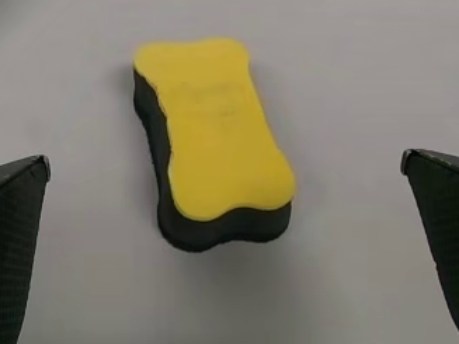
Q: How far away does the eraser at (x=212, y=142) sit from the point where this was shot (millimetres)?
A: 154 mm.
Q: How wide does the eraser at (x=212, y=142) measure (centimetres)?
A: Approximately 3.5 cm.
